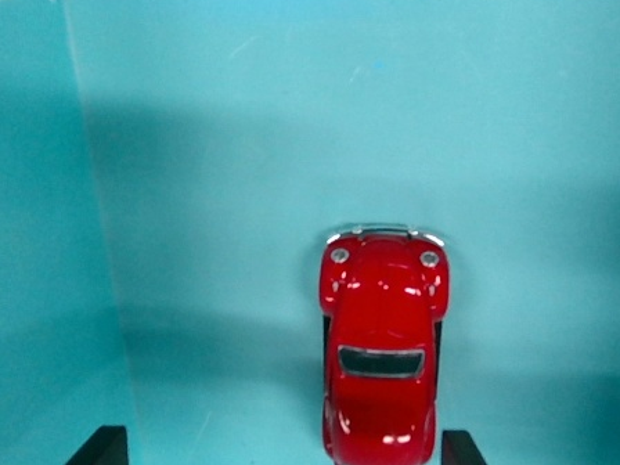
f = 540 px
Can you tell me which is farther away, the surface at (172, 447) or the surface at (561, 118)?
the surface at (172, 447)
What distance separates the surface at (512, 148) from the surface at (165, 7)?
129 mm
Would you say the surface at (230, 314) sits under 300 mm away from the camera?
yes
What distance is the surface at (444, 274) from the camera at?
185 mm
